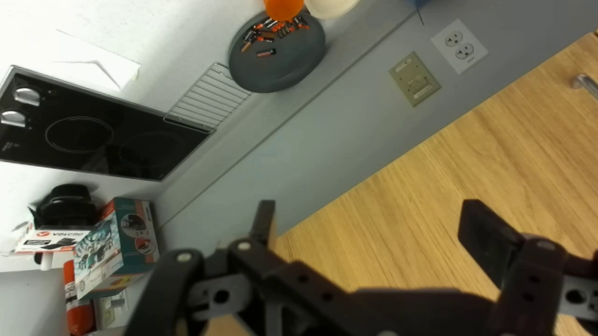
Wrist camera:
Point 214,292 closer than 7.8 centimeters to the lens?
no

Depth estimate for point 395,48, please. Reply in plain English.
Maybe 80.4 centimeters.

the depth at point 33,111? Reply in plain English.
That's 74.9 centimeters.

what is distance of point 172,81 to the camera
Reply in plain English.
Depth: 82.4 centimeters.

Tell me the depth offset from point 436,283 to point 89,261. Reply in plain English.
by 80.2 centimeters

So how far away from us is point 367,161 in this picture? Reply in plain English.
81.2 centimeters.

